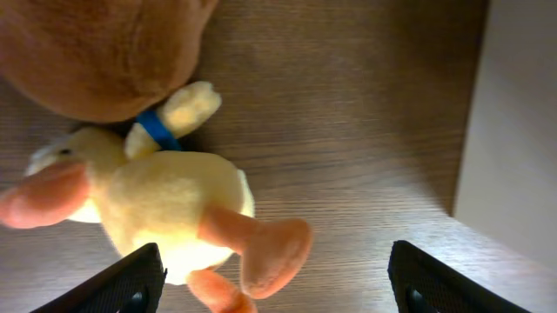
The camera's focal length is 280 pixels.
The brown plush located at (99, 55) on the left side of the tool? yes
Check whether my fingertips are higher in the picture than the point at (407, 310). yes
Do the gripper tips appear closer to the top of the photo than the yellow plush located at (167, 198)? no
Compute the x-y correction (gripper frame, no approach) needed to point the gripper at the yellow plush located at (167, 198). left 1.8 inches; up 0.2 inches
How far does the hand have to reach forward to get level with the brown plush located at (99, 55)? roughly 1.5 inches
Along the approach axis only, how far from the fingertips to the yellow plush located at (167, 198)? roughly 1.0 inches
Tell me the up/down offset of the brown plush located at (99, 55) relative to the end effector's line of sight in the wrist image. up 2.4 inches
